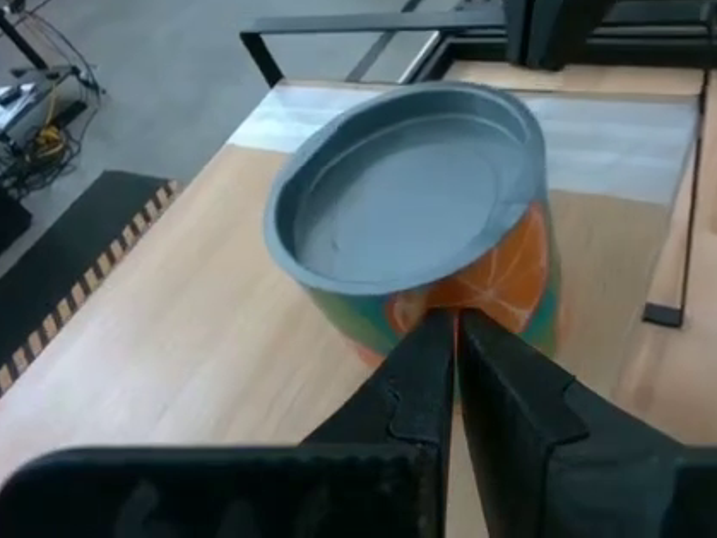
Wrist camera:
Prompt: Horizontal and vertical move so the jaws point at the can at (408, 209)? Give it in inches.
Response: 0.4 in left and 0.8 in up

